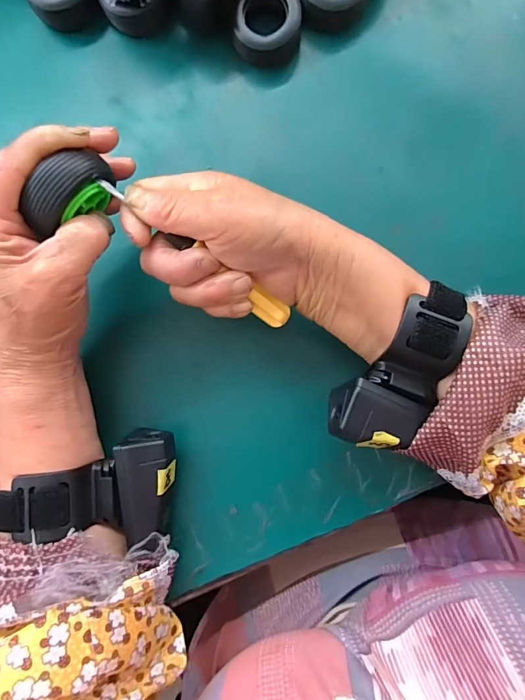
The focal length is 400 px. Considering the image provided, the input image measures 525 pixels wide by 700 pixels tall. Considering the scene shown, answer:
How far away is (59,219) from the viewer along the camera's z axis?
0.201 metres

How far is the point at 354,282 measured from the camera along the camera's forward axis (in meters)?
0.213

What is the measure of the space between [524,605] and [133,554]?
20.3cm

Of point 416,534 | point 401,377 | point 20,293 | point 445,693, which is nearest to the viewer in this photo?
point 445,693

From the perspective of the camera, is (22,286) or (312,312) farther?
(312,312)

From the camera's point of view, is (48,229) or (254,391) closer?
(48,229)

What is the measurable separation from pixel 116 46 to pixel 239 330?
0.231m

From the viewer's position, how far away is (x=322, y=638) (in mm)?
220

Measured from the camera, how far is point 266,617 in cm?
31.4

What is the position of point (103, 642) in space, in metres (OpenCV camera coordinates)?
(-0.079, 0.146, 0.210)

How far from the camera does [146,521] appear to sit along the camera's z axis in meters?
0.246

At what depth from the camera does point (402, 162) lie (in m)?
0.279

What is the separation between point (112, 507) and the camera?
0.803 ft

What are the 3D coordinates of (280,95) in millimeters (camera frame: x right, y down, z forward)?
(13, -184, 285)

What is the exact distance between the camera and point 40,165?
189 mm

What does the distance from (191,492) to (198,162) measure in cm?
23.1

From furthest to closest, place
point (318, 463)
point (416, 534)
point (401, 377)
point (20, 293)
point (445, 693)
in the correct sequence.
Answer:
point (416, 534) > point (318, 463) > point (401, 377) > point (20, 293) > point (445, 693)

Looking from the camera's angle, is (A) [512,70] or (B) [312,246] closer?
(B) [312,246]

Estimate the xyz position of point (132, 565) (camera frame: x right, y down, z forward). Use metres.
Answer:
(-0.077, 0.127, 0.247)

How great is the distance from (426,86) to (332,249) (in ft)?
0.577

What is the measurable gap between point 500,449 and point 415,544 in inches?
5.42

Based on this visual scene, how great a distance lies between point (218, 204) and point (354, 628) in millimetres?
229

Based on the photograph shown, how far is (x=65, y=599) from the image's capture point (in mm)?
213
